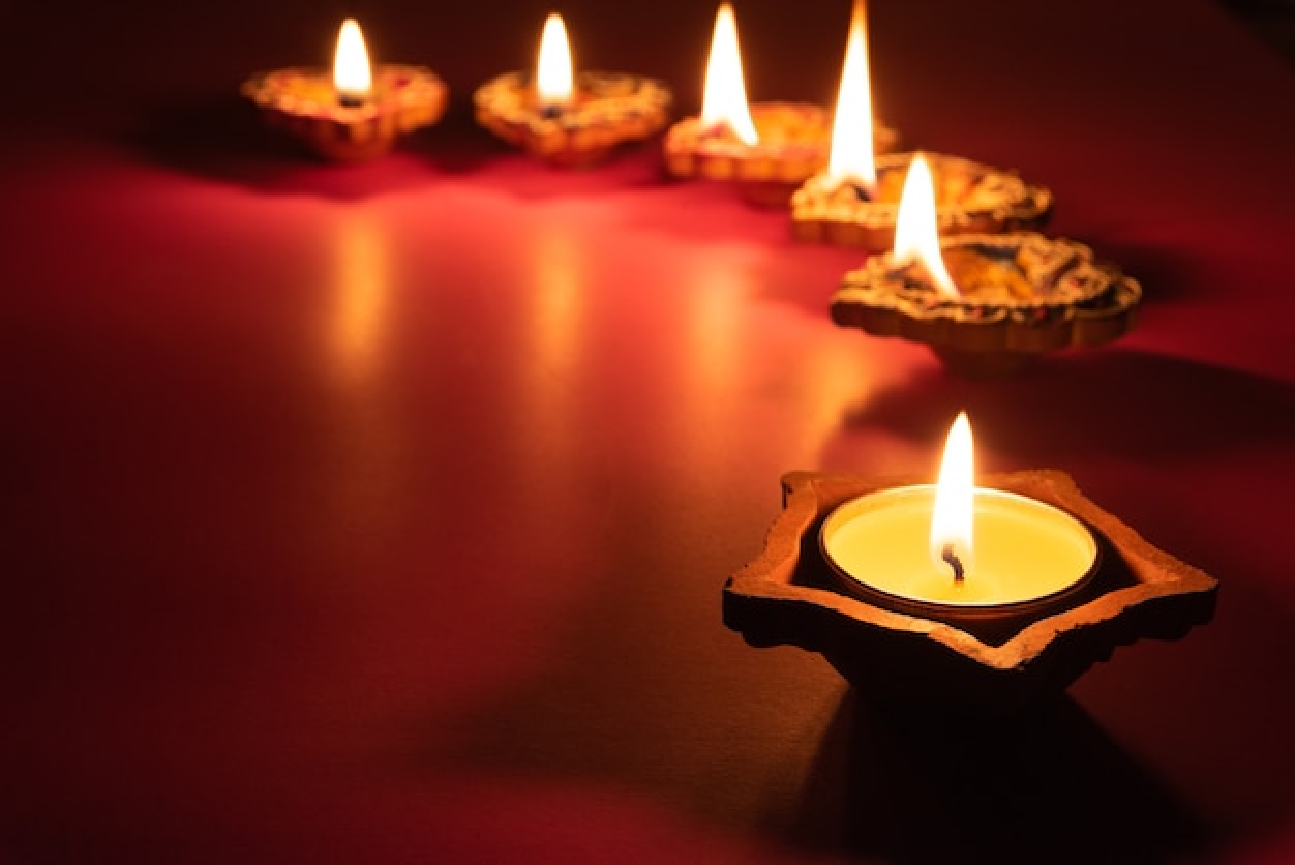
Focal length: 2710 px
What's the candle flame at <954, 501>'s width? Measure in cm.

0.5 cm

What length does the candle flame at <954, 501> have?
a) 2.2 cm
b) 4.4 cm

a)

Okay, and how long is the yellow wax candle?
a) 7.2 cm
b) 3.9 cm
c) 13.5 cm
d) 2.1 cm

b)

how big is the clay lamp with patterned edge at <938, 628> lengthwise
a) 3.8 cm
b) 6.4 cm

b)

